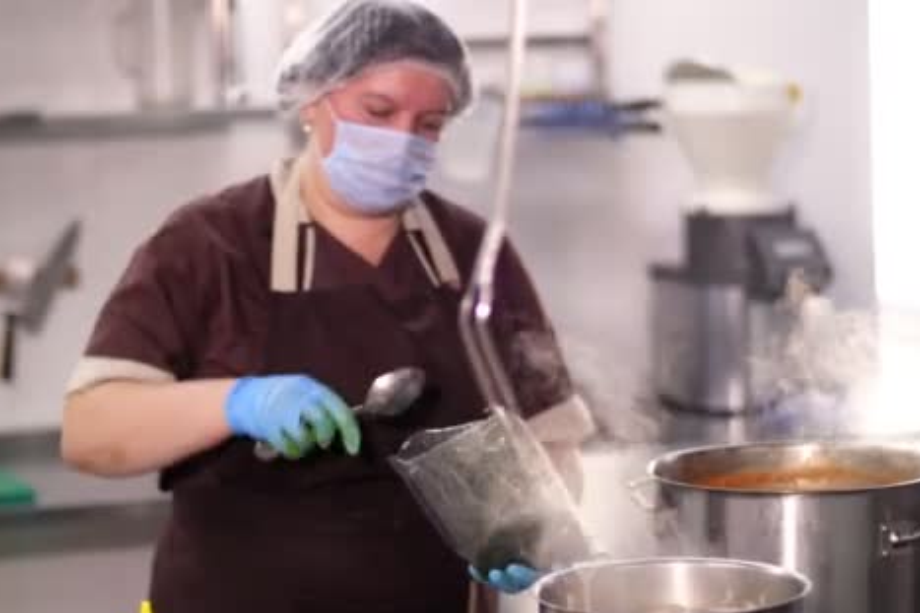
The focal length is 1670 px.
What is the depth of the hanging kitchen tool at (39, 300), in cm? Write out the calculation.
Edge pixels: (78, 219), (4, 381)
Physical size across the line of sight ≈ 31.6 cm
Size in pixels = √((78 - 4)² + (381 - 219)²) = 178 px
Depth = focal length · physical size / size in pixels = 1670 · 31.6 / 178 = 296.5 cm
